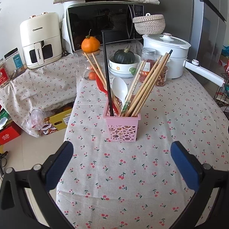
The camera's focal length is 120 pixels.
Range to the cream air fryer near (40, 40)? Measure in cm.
39.8 cm
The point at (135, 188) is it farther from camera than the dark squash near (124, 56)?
no
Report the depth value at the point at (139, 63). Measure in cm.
44.3 cm
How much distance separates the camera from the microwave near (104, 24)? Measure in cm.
47.0 cm
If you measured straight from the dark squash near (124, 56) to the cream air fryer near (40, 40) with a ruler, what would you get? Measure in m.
0.430 m
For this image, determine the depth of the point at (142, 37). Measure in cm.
42.9 cm
